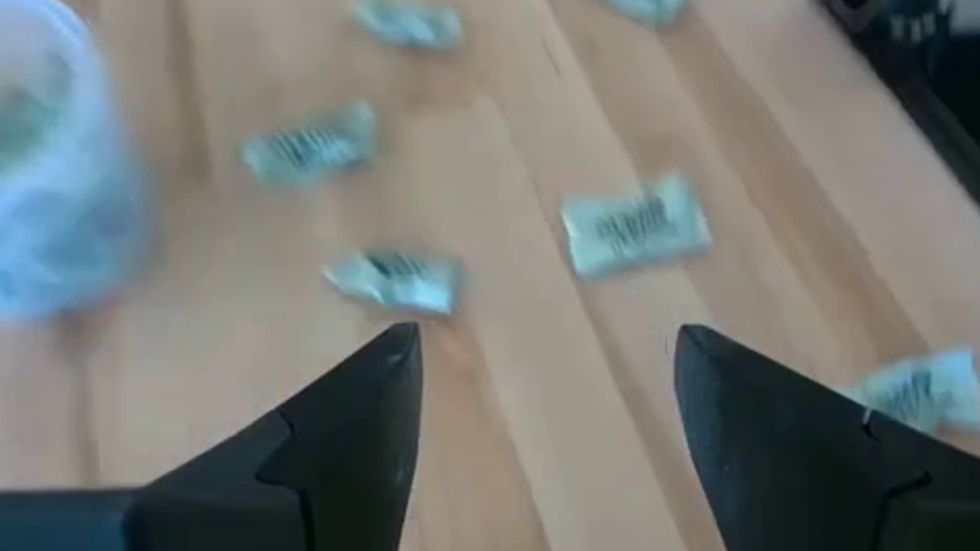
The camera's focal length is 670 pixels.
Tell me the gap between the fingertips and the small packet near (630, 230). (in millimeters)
177 mm
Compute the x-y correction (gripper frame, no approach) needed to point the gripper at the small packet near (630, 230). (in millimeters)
Right 47 mm; down 37 mm
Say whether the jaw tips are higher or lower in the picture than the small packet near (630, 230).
Lower
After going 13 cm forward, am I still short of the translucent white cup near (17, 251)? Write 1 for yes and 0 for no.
0
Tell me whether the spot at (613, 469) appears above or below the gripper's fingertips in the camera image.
Below
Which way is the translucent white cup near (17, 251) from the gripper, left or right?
Left
